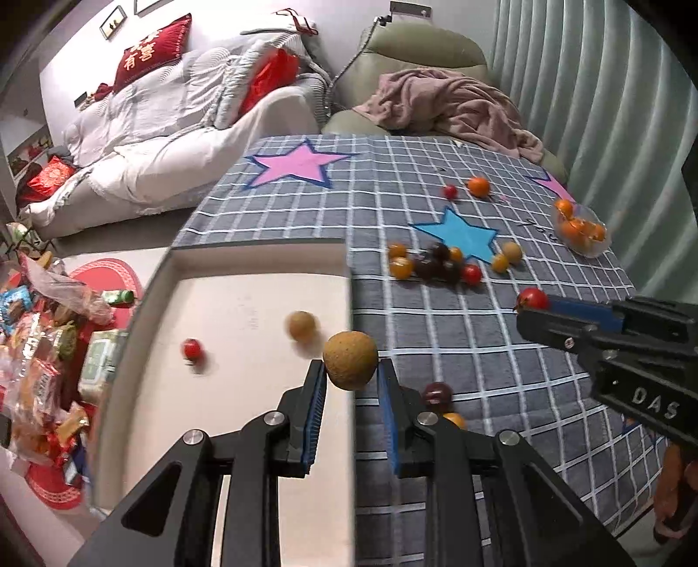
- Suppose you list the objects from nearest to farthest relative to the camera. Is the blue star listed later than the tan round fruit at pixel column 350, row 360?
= yes
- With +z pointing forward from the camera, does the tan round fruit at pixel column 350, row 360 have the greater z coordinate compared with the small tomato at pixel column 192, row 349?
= no
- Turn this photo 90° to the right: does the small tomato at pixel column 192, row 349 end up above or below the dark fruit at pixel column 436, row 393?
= above
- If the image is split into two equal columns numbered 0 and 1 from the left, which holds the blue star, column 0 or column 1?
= column 1
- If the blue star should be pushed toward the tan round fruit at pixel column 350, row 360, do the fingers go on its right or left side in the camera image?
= right
